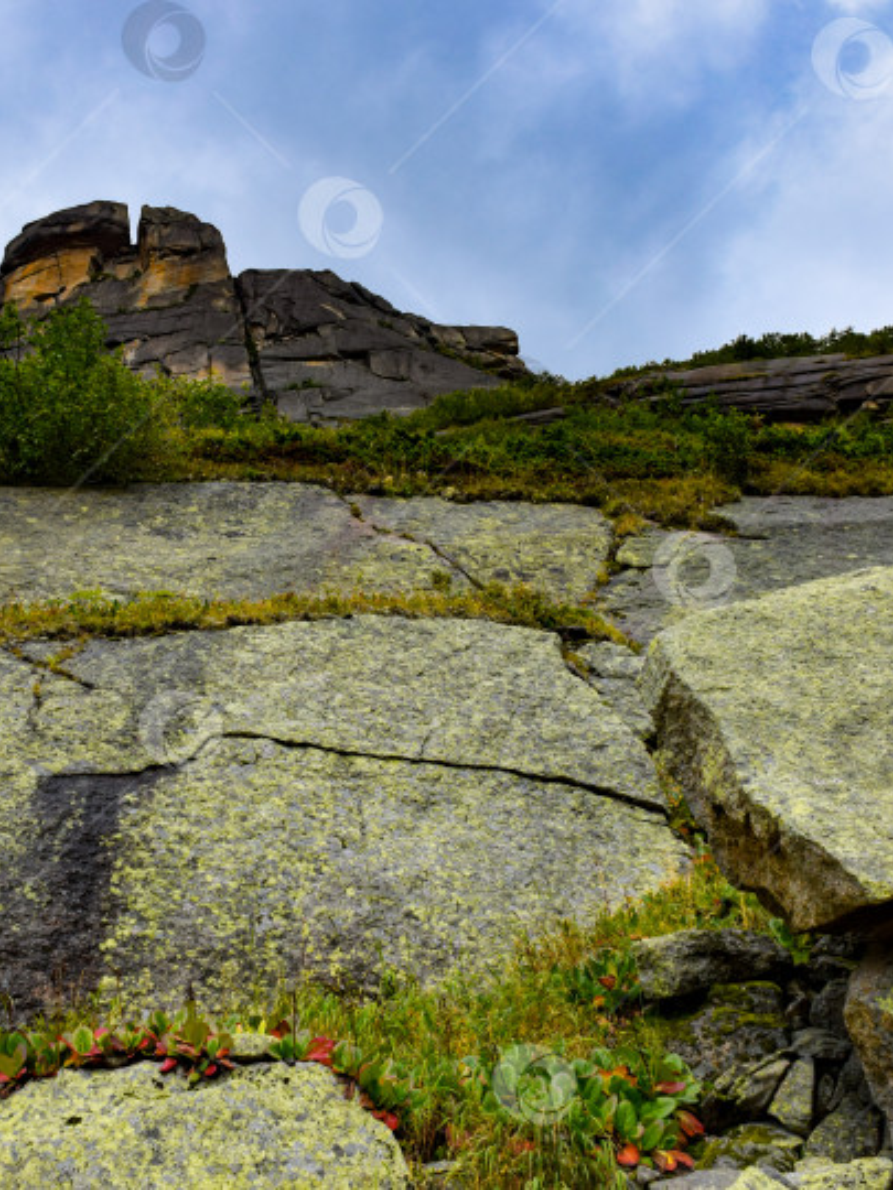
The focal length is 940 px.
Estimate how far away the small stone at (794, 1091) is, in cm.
403.5
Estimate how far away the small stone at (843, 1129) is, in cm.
378.1
